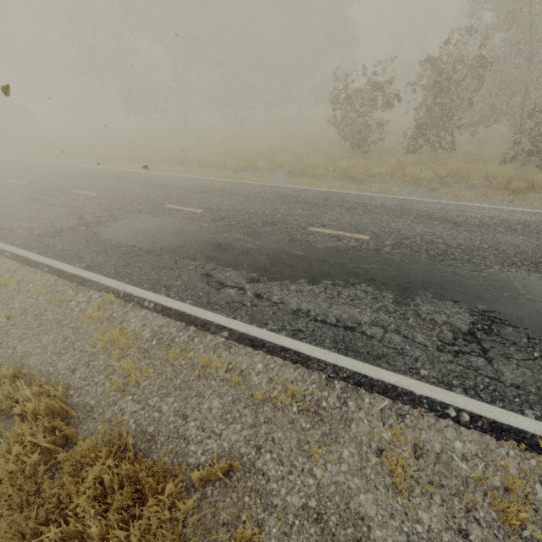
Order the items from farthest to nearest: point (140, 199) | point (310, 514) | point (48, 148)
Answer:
point (48, 148) → point (140, 199) → point (310, 514)

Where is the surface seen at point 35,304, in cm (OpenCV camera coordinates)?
(-469, 67, 539)

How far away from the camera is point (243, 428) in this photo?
3252 mm

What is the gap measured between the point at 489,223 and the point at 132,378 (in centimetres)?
862

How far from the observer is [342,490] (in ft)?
8.89

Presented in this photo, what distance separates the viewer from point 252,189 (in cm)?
1026

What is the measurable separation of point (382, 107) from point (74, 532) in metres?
16.0

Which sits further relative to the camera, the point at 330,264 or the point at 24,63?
the point at 24,63

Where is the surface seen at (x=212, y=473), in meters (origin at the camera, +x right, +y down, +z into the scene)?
(-0.59, 2.08, 2.78)

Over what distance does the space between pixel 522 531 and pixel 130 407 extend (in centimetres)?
425

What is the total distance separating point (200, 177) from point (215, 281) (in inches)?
331

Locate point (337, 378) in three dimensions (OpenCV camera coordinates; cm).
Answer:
(90, 145, 368)

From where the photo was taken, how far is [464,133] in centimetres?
1825

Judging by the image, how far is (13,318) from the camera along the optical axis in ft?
16.7

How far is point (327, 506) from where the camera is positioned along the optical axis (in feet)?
8.59

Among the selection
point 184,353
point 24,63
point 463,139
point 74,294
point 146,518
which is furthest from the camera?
point 24,63

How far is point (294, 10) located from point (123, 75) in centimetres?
1620

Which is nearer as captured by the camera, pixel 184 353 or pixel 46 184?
pixel 184 353

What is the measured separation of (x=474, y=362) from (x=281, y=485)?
292 cm

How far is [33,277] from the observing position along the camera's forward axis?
6008 mm

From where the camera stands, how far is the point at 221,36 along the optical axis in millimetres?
24250

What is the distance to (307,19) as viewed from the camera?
26.9m

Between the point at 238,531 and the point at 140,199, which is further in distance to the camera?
the point at 140,199
